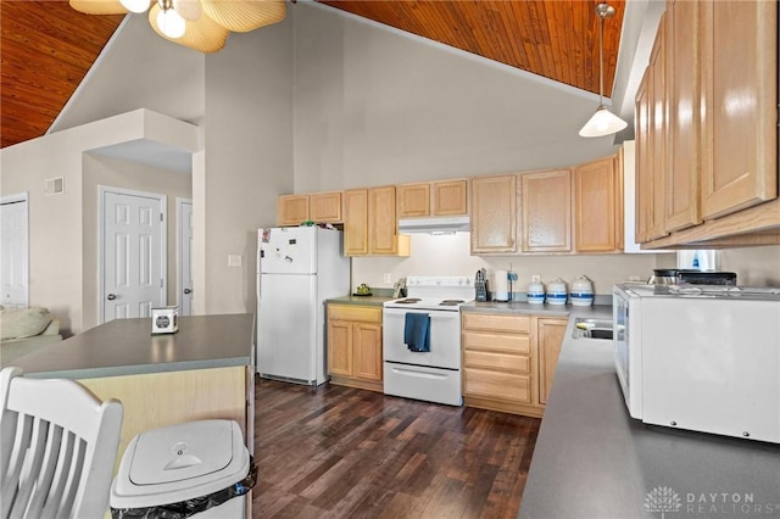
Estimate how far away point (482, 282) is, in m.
3.941
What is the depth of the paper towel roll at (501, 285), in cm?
385.0
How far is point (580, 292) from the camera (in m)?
3.561
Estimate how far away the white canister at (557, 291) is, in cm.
364.5
